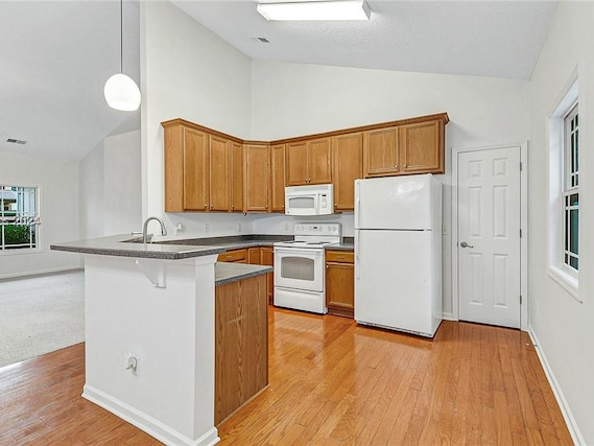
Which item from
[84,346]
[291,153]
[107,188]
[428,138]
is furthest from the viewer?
[107,188]

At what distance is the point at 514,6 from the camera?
211 centimetres

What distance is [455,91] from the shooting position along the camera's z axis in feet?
12.8

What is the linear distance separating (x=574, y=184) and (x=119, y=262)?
3085 mm

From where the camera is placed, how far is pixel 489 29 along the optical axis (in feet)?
7.81

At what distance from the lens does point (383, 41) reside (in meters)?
2.86

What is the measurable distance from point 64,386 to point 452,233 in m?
4.01

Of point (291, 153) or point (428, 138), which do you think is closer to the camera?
point (428, 138)

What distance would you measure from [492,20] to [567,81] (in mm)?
665

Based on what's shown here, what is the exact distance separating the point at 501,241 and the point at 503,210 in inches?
13.6

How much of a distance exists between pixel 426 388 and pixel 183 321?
1790mm

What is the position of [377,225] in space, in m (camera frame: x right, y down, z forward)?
(0.88, 0.02, 3.62)

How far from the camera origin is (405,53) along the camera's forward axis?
121 inches

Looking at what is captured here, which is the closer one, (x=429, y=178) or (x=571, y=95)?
(x=571, y=95)

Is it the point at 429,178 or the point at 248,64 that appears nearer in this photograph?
the point at 429,178

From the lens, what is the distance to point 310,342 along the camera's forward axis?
3253mm

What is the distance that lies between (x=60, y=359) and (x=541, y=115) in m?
4.66

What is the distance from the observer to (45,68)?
4814 millimetres

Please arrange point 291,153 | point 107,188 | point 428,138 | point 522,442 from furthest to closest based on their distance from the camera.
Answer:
point 107,188 > point 291,153 > point 428,138 > point 522,442

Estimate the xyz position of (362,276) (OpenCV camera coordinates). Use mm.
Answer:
(742, 602, 3725)

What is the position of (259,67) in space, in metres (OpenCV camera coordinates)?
(-0.64, -2.62, 5.54)

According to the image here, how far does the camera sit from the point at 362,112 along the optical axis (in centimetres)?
457

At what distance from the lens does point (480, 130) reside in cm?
376
